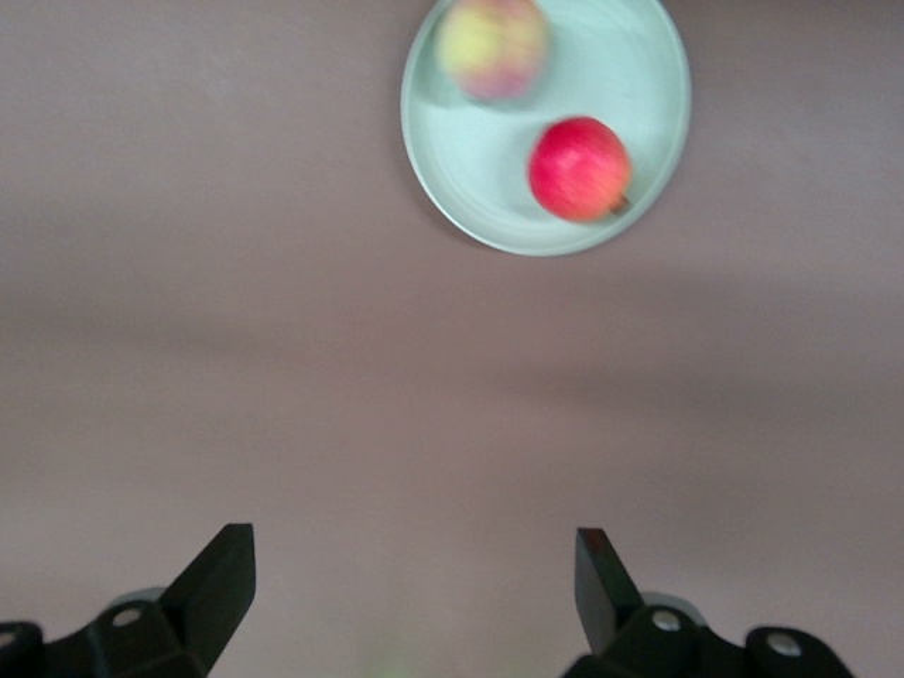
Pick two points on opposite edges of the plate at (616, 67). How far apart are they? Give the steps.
Real span ≈ 22.8 cm
Edge pixels: (403, 127), (687, 127)
Apparent span = 687 - 403 = 284 px
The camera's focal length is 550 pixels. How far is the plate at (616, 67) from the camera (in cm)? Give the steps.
Distance = focal length × real span / apparent span = 550 × 22.8 / 284 = 44.2 cm
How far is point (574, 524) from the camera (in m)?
0.582
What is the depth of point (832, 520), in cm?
57.2
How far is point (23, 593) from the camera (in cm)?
63.4
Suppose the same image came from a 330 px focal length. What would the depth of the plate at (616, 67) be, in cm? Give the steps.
Distance = focal length × real span / apparent span = 330 × 22.8 / 284 = 26.5 cm
